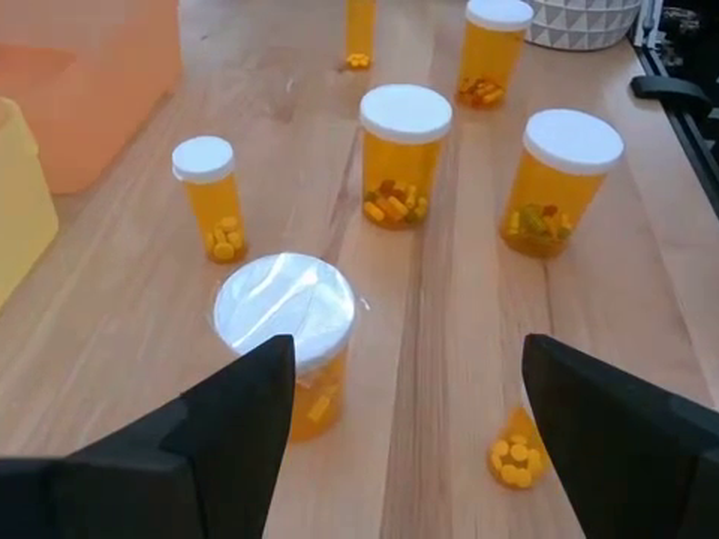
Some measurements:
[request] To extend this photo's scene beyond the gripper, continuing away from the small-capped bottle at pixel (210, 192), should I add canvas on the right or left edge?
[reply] right
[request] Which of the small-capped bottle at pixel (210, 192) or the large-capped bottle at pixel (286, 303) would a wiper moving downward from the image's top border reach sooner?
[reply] the small-capped bottle
